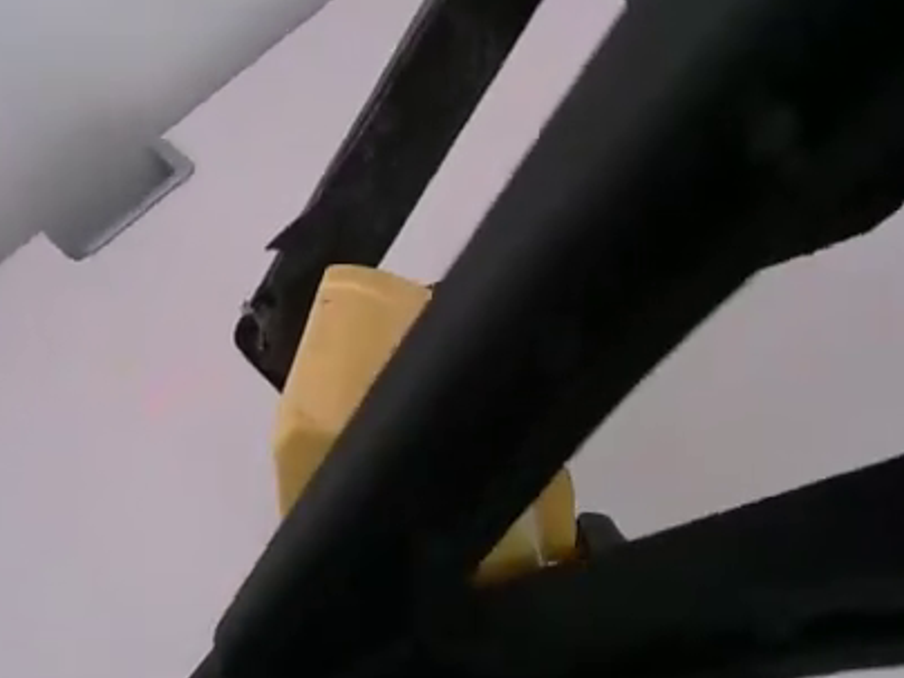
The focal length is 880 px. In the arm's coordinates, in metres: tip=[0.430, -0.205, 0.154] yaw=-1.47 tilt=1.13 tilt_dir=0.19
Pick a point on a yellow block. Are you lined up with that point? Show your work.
Yellow block: pixel (339, 363)
Spot straight below the gripper: (455, 571)
Offset right in the picture ≈ -0.002 m
Offset up in the picture ≈ 0.003 m
Picture right, in the arm's axes = (cos(yaw), sin(yaw)) = (cos(-1.47), sin(-1.47)) = (0.101, -0.995)
Picture up, in the arm's axes = (-sin(yaw), cos(yaw)) = (0.995, 0.101)
Move = offset right × picture right + offset up × picture up = -0.002 × (0.101, -0.995) + 0.003 × (0.995, 0.101) = (0.003, 0.002) m
Target = tip + move = (0.430, -0.205) + (0.003, 0.002) = (0.433, -0.203) m
Length of the move = √(0.003² + 0.002²) = 0.004 m
Lined up (within 0.02 m)? 0.004 < 0.02, so yes
